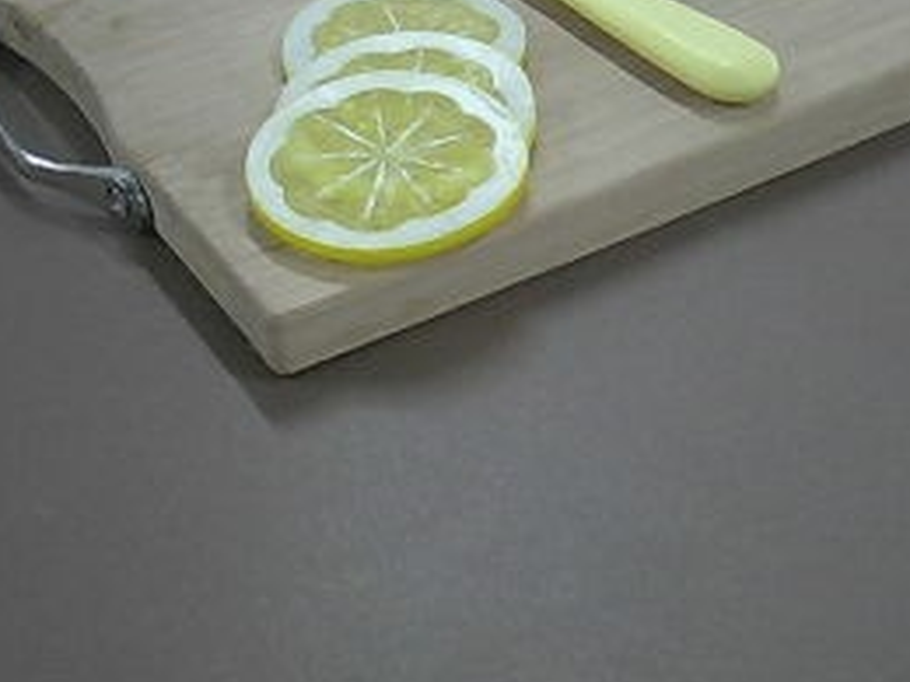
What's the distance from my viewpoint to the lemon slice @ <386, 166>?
around 0.338 metres
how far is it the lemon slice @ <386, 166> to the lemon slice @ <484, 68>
around 0.041 metres
